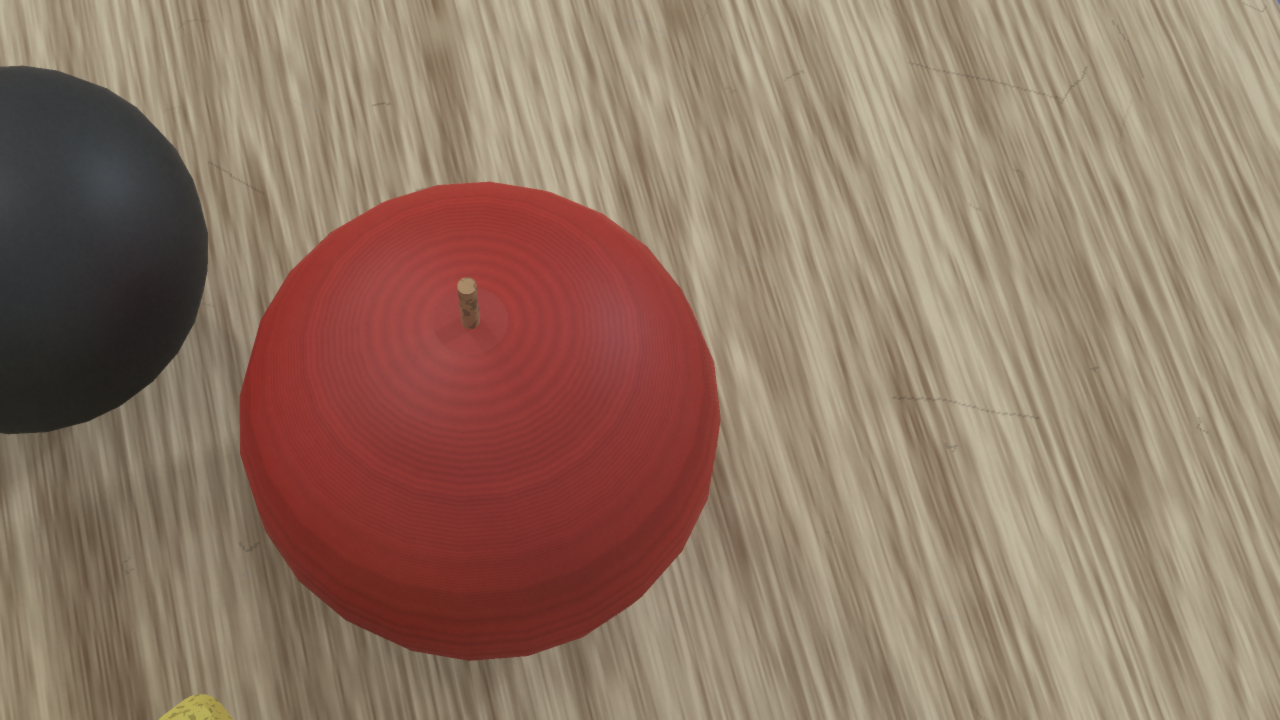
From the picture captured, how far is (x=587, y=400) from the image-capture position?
0.295 meters

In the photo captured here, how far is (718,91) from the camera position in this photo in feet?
1.276

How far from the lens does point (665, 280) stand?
0.315m

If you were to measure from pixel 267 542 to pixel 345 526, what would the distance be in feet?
0.188

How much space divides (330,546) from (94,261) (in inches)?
2.23

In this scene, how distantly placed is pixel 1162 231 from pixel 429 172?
0.127 meters

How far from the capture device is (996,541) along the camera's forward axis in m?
0.353

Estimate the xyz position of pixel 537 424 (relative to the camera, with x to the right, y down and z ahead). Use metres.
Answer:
(-0.014, 0.009, 0.292)

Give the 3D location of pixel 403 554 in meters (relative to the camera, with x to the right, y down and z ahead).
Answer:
(-0.032, 0.026, 0.295)

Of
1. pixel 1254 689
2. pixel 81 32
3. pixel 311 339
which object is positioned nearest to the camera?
pixel 311 339

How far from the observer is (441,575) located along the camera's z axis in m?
0.296

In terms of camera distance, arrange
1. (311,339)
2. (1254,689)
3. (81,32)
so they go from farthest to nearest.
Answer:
(81,32)
(1254,689)
(311,339)

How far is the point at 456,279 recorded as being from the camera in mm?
298

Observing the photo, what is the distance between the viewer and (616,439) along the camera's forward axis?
29.7 cm

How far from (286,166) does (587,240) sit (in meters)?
0.092

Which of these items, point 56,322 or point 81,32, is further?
point 81,32

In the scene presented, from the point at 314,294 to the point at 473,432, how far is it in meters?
0.033

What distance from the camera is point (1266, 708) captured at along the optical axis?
34.2 cm

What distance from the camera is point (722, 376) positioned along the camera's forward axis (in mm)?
365

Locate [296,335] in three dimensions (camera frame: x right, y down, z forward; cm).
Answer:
(-4.7, -0.3, 30.3)

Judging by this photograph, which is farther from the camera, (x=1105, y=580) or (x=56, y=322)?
(x=1105, y=580)

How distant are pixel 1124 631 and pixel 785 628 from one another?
0.176 feet

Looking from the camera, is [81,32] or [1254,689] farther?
[81,32]
